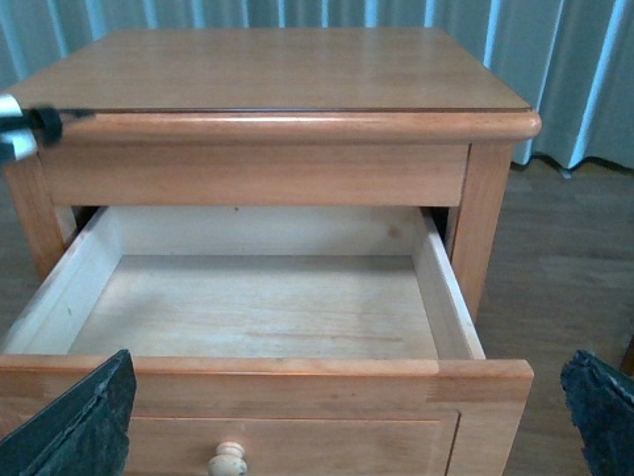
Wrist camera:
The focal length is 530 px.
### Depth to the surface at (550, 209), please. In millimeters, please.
1328 mm

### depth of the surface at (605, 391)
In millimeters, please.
89 mm

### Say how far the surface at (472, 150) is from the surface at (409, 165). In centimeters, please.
5.4 cm

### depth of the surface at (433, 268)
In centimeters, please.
48.7 cm

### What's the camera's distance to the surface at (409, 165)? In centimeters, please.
45.3 cm

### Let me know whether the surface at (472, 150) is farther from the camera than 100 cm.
nope

